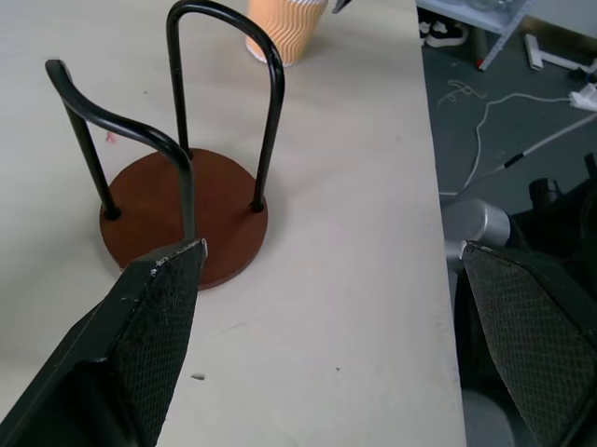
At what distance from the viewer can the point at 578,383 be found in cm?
6.0

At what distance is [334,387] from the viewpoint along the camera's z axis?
0.206 metres

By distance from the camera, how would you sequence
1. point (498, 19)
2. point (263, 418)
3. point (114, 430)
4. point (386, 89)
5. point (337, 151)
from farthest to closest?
point (498, 19) → point (386, 89) → point (337, 151) → point (263, 418) → point (114, 430)

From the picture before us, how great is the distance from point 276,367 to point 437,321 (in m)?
0.109

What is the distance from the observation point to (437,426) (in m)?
0.207

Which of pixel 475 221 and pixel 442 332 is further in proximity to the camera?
pixel 475 221

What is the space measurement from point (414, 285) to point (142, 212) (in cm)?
18.2

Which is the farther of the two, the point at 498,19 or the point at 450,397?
the point at 498,19

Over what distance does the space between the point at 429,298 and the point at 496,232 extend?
9.27 inches

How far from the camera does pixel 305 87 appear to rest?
0.317m

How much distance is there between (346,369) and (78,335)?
0.177 m

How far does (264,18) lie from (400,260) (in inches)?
8.10

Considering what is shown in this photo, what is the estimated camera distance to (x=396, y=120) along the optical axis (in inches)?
12.75

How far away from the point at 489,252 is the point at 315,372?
146 mm

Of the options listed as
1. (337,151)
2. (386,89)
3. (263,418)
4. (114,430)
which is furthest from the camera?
(386,89)

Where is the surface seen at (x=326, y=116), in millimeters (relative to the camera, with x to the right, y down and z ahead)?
(24, -89, 305)

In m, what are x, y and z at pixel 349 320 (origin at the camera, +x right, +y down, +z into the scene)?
(0.031, 0.059, 0.227)

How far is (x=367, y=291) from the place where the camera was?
0.782 feet

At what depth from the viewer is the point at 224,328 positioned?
0.209 metres

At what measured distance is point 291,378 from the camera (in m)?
0.204

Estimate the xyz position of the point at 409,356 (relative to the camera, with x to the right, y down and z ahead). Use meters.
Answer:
(0.068, 0.081, 0.223)

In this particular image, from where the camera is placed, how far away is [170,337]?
0.252 ft

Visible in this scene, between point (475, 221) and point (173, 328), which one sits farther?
point (475, 221)
